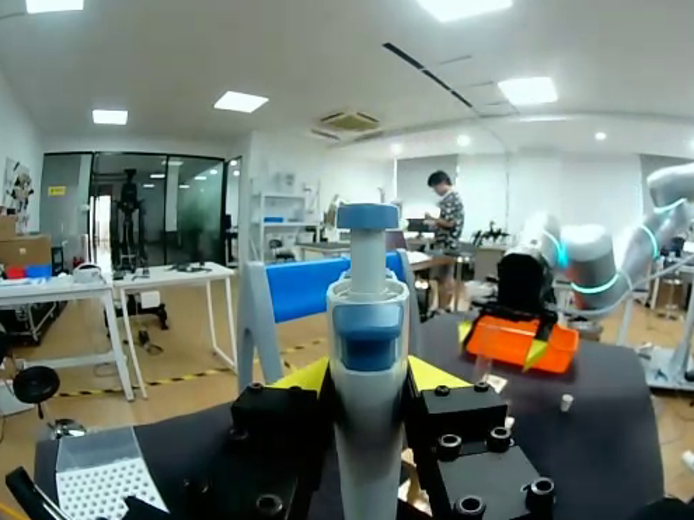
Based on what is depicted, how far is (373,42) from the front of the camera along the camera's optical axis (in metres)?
2.056

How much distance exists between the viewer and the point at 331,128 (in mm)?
4592

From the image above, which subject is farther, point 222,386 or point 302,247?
point 302,247

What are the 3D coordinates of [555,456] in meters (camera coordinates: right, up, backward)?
(0.299, -0.297, -0.285)

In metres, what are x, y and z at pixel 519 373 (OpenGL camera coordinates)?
(0.382, -0.261, -0.553)

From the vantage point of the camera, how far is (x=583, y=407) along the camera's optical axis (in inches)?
14.86

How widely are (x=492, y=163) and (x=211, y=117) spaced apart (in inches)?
197.96

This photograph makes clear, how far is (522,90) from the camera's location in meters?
2.407

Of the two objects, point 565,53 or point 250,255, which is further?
point 250,255

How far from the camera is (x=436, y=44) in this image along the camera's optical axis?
77.09 inches

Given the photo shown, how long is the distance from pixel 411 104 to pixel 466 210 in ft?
9.001

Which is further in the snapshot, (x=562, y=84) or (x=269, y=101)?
(x=269, y=101)

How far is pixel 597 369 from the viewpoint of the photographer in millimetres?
491

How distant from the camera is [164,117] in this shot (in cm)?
350.7

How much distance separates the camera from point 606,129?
8.488 ft

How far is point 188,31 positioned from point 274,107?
204.8 centimetres

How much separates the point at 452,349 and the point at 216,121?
4750mm
